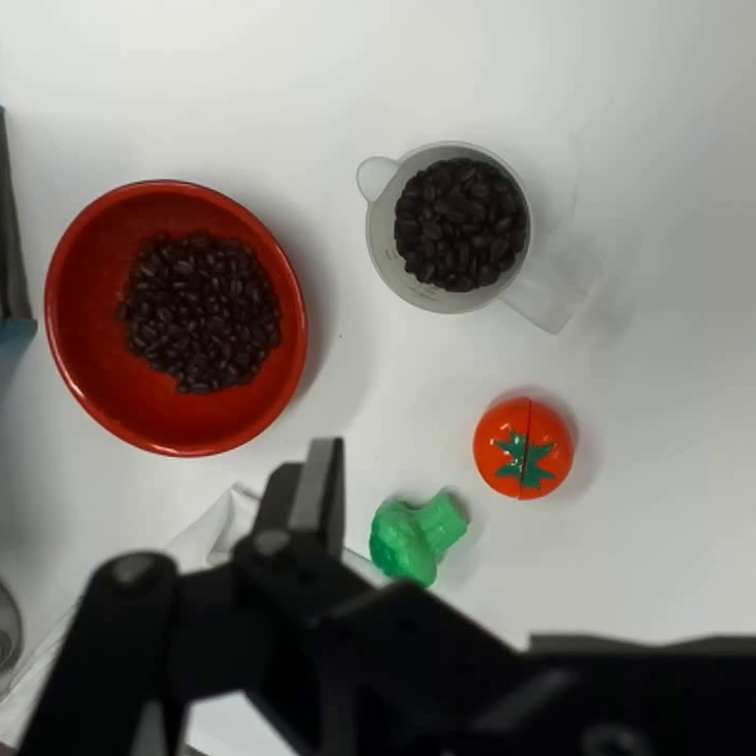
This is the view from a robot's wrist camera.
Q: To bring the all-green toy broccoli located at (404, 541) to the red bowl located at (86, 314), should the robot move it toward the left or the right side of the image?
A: Left.
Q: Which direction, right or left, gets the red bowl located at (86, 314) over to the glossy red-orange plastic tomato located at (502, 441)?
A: Right.
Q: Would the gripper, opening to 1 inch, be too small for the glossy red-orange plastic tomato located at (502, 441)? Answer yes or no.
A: Yes.
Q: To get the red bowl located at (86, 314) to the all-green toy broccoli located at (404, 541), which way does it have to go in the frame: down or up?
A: Down.
